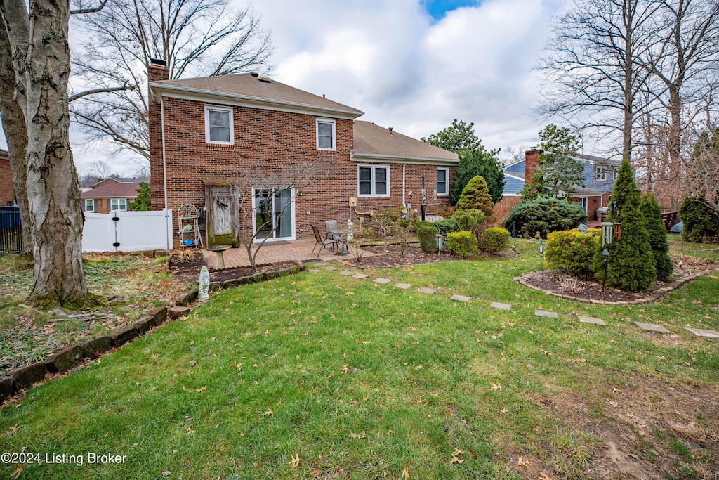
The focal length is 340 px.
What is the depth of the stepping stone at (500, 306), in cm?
566.8
